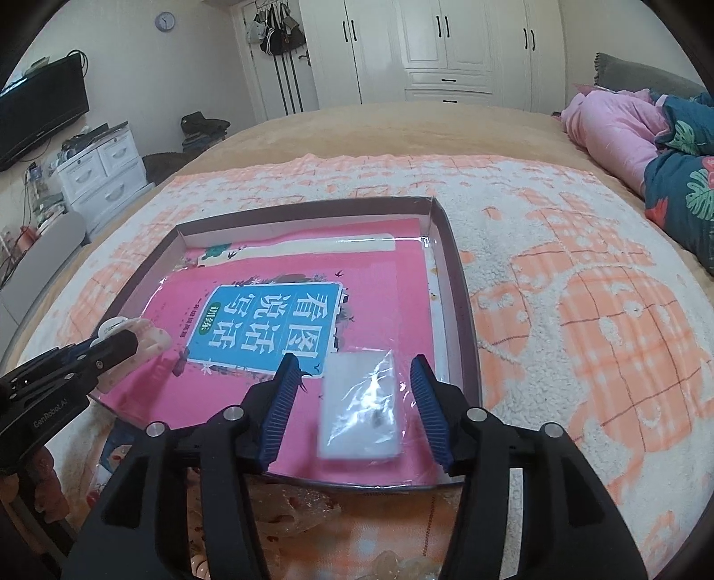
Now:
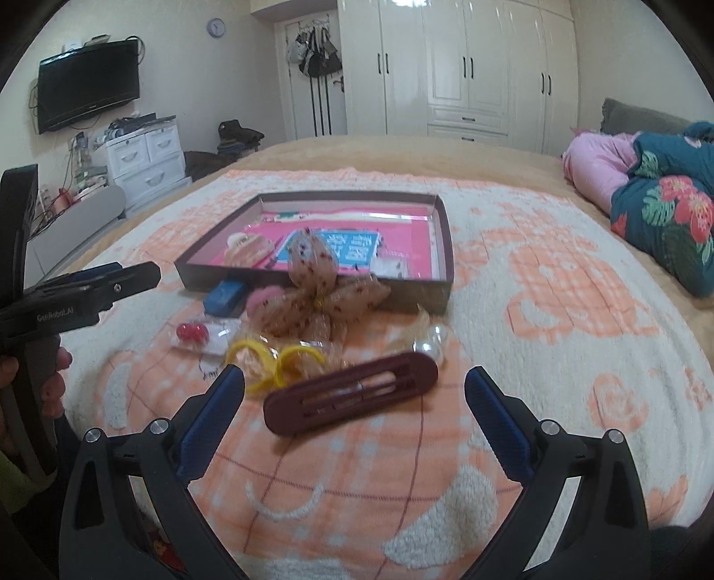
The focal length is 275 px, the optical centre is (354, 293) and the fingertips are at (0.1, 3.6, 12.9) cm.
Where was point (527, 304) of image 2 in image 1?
[593, 432]
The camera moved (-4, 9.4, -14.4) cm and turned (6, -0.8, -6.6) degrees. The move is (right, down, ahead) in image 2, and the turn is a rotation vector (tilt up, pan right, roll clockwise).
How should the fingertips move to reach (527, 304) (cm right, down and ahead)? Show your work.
In image 1: (593, 432)
Lens distortion: too large to triangulate
Depth ≈ 23.1 cm
Right of the camera ≈ 17.1 cm
Down from the camera ≈ 1.1 cm
Offset = (right, down, depth) - fingertips = (17.1, 1.1, 23.1) - (0.1, 3.6, 12.9) = (17.0, -2.5, 10.2) cm
Between the fingers? no
